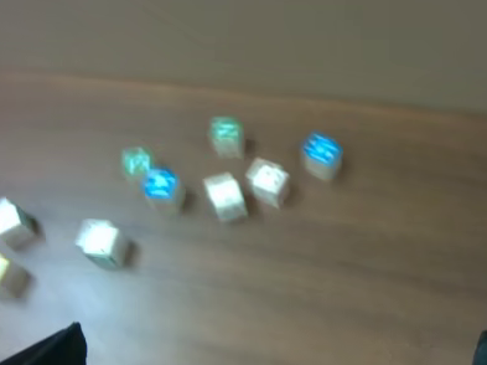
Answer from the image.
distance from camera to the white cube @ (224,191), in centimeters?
The white cube @ (224,191) has a depth from the camera of 41.2cm.

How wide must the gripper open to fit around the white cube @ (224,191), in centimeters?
To fit around the white cube @ (224,191), the fingers should spread 3.2cm.

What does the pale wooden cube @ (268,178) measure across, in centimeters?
The breadth of the pale wooden cube @ (268,178) is about 4.8cm.

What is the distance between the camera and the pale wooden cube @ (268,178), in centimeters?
Seen from the camera, the pale wooden cube @ (268,178) lies at a depth of 41.9cm.

